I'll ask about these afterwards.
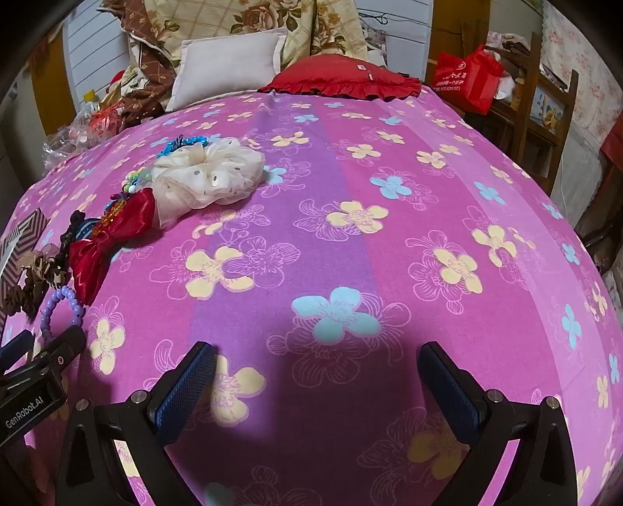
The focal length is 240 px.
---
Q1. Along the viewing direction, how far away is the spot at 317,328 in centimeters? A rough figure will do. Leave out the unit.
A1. 12

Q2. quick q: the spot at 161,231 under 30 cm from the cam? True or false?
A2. true

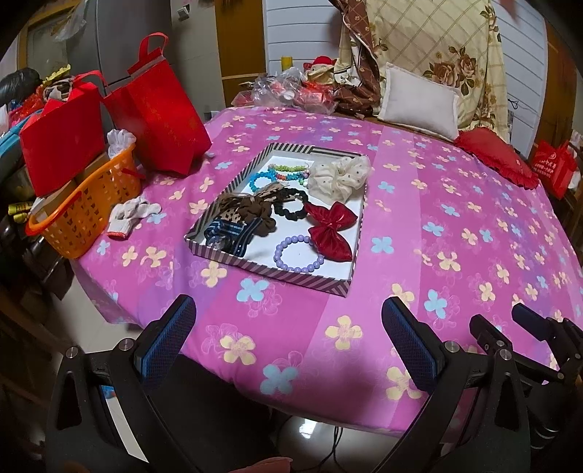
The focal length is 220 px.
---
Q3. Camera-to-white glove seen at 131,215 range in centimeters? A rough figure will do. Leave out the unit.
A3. 35

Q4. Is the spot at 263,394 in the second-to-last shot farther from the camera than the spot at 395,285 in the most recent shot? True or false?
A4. false

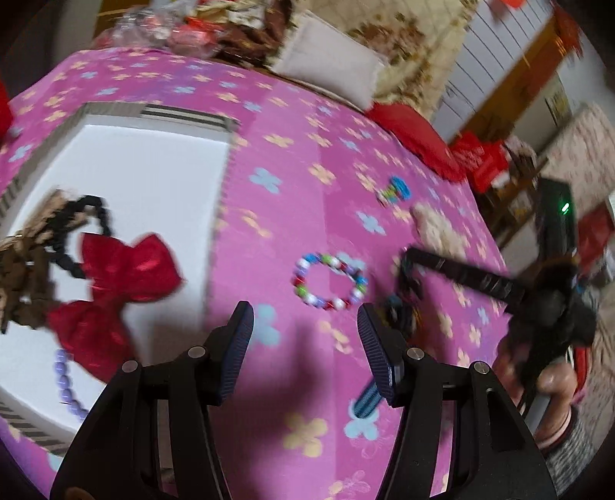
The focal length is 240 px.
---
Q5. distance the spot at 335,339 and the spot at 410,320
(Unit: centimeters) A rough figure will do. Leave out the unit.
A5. 9

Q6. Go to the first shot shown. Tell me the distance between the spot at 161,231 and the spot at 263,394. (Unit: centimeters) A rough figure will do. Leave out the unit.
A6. 15

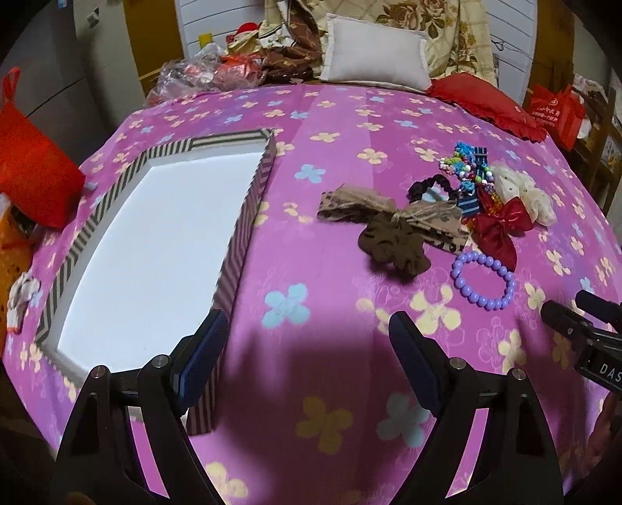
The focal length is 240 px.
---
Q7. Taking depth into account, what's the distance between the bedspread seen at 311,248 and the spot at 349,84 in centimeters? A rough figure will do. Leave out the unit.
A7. 77

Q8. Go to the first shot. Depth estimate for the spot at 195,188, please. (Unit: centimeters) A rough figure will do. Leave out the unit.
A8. 15

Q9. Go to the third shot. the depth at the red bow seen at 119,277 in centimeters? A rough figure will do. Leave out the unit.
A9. 12

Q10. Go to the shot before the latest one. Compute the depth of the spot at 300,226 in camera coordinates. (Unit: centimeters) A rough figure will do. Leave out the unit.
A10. 24

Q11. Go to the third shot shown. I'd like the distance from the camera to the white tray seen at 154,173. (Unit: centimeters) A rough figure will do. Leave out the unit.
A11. 19

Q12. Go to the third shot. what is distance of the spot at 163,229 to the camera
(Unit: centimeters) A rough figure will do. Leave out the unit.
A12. 17

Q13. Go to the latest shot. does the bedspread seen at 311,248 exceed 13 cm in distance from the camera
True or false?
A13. true

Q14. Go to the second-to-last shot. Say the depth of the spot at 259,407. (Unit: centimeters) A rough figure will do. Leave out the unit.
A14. 13

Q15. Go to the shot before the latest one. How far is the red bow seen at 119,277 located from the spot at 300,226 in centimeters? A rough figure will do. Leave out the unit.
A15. 18

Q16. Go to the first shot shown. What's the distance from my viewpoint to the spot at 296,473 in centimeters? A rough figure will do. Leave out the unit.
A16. 8

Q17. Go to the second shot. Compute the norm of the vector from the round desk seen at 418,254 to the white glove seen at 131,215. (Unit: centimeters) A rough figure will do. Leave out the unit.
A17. 50

